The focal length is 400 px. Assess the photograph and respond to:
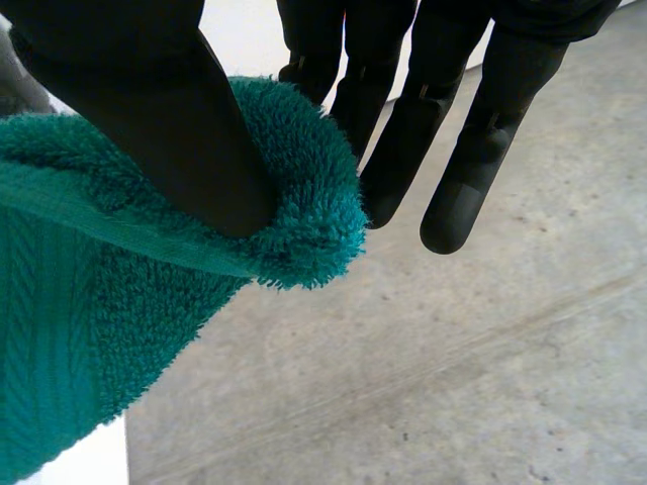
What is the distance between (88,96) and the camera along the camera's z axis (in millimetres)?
63

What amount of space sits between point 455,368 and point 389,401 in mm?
114

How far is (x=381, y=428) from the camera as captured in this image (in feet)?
1.94

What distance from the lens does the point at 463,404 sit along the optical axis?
58.5cm

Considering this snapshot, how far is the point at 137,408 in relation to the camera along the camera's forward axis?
0.68 meters

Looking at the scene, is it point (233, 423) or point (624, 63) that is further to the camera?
point (624, 63)

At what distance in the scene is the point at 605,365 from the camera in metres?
0.57

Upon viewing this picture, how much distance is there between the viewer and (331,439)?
59.7cm

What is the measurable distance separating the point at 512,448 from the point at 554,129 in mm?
610

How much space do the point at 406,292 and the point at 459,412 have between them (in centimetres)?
20.3

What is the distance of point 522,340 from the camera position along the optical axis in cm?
61.4

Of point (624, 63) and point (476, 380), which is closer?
point (476, 380)

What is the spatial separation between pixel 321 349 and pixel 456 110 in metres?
0.60

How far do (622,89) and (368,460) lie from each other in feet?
2.88

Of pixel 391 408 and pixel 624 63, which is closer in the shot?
pixel 391 408

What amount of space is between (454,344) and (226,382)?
0.38 m

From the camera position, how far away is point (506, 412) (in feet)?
1.86

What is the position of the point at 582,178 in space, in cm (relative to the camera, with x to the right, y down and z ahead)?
(48.9, -11.3, 73.4)

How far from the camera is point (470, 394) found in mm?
591

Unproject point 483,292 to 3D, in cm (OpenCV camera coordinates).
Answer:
(27.4, 8.9, 66.4)

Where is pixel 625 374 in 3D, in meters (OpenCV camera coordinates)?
(0.436, 0.193, 0.563)
